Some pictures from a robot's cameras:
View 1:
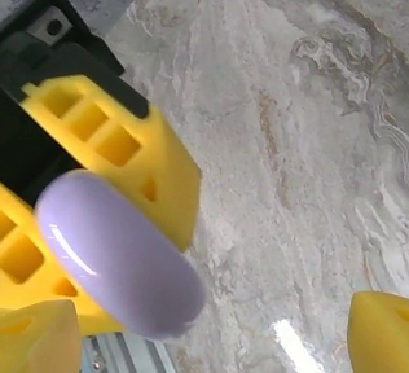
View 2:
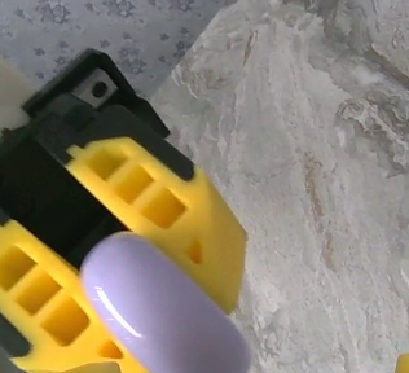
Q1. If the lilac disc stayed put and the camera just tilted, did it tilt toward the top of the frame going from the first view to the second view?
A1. yes

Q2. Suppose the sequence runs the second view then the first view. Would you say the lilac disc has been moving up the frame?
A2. yes

